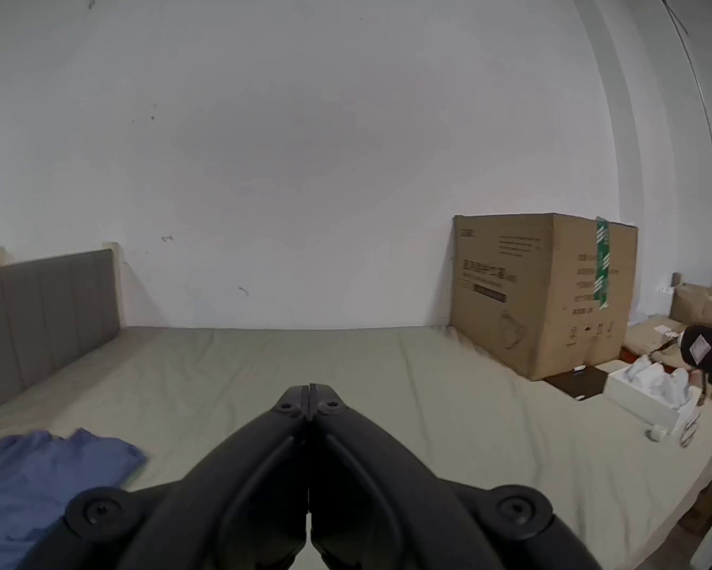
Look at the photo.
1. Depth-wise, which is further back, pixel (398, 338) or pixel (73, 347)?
pixel (398, 338)
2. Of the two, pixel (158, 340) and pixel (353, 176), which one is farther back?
pixel (353, 176)
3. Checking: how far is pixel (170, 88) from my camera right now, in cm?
~95.2 centimeters
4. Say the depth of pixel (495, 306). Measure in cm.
~103.7 centimeters
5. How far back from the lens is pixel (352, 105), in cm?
~113.8 centimeters
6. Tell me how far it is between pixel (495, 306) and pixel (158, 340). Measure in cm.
~126.8 centimeters
